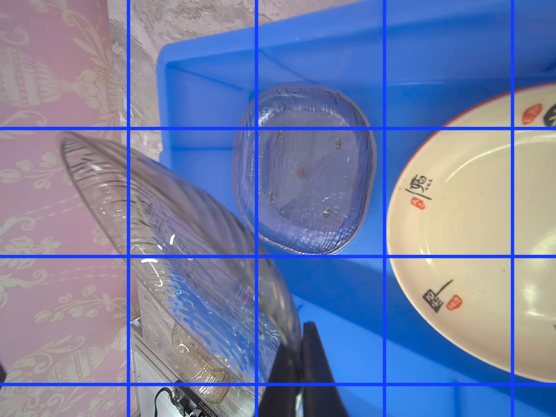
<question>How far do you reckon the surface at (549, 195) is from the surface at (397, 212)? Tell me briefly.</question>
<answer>8.0 cm or so.</answer>
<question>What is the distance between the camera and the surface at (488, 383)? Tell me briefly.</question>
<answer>Approximately 17.9 cm.</answer>
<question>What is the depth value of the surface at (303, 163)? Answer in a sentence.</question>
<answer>The camera is 23.0 cm from the surface at (303, 163).</answer>
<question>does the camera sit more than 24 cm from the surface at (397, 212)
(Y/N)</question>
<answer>N.</answer>
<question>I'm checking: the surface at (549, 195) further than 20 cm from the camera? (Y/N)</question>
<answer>N.</answer>
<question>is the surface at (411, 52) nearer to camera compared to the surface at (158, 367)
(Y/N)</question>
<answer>Y.</answer>
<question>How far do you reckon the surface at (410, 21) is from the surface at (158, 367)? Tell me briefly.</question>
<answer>Roughly 72.6 cm.</answer>
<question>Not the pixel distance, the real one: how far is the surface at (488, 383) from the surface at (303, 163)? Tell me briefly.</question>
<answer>Looks like 23.3 cm.</answer>
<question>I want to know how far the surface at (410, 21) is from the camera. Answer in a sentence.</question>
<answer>Its depth is about 9.2 cm.</answer>
